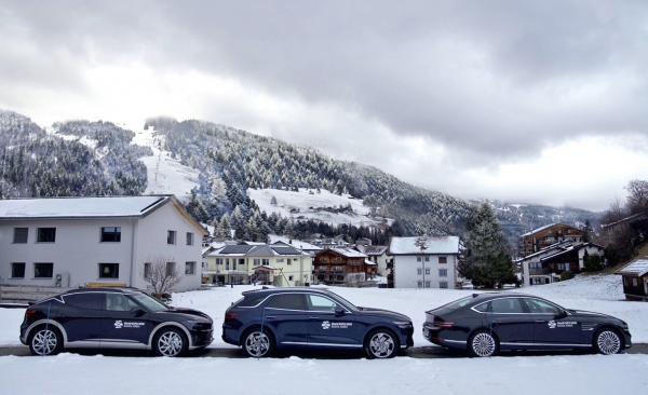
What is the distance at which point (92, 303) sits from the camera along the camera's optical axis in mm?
10789

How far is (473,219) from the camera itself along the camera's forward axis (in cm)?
6212

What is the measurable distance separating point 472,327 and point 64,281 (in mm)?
27505

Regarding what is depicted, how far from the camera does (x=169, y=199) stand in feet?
109

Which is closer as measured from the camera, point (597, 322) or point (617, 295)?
point (597, 322)

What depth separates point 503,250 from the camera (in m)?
52.7

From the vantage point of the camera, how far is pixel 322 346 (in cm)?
1048

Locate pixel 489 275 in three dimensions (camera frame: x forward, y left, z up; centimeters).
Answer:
(5128, -1893, -894)

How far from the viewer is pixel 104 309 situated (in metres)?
10.7

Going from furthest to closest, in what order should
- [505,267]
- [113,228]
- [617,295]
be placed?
1. [505,267]
2. [617,295]
3. [113,228]

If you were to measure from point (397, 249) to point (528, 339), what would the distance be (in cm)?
4840

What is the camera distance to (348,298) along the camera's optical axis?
2717 cm

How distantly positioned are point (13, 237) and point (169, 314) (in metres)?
26.1

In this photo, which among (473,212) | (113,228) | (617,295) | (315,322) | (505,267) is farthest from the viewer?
(473,212)

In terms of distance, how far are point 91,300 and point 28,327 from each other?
1.47 metres

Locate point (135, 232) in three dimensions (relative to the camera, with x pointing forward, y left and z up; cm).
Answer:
(2925, 1228, -229)

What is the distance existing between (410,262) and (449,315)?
158 ft

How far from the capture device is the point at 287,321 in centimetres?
1062

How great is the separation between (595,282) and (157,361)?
148ft

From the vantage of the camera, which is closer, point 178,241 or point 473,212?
point 178,241

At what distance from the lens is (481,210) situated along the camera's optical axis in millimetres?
54500

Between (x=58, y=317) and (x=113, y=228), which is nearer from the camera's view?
(x=58, y=317)

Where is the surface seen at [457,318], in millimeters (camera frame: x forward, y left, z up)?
(10891, -3235, -2947)
